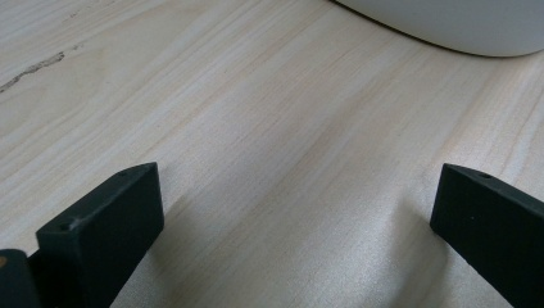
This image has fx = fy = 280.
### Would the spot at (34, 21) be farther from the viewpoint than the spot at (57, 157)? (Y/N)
Y

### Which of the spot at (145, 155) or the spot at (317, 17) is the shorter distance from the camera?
The spot at (145, 155) is closer.

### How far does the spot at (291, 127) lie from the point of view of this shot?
The spot at (291, 127) sits about 119 mm away.

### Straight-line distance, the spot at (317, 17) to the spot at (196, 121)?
Approximately 87 mm.

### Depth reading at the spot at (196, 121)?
Looks like 120 mm.

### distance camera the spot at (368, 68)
Close to 133 mm.

